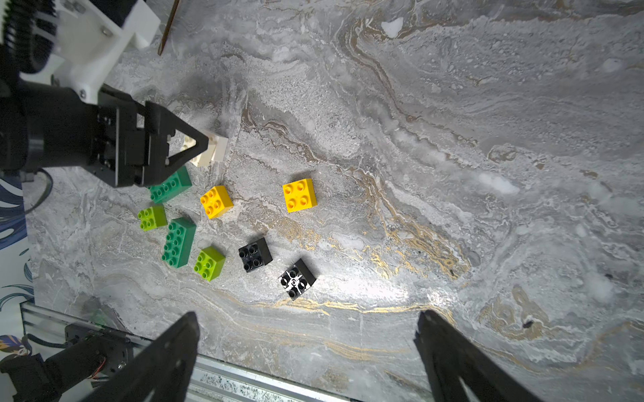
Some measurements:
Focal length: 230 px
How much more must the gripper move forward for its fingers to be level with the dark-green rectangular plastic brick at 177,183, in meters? In the pointing direction, the distance still to close between the jaws and the dark-green rectangular plastic brick at 177,183 is 0.236 meters.
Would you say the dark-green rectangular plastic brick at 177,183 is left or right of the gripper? The lateral correction needed for the dark-green rectangular plastic brick at 177,183 is to the left.
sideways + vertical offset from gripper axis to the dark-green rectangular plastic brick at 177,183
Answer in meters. To center the dark-green rectangular plastic brick at 177,183 on the tool axis, the gripper moves 0.197 meters to the left and 0.042 meters down.
